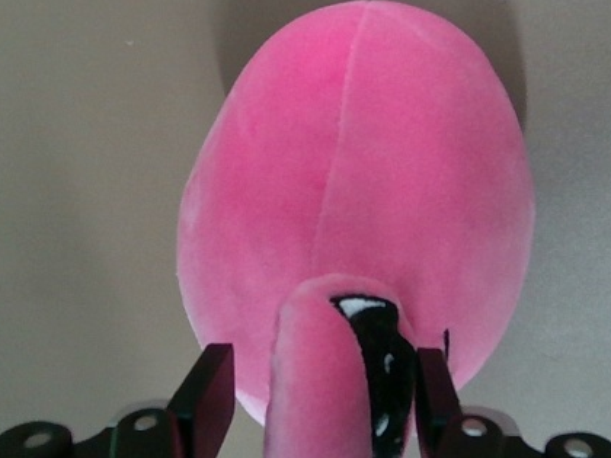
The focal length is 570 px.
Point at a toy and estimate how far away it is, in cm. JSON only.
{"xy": [358, 213], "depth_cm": 16.7}
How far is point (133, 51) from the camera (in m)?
0.302
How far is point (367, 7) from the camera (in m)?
0.209
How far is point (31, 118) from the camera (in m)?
0.349
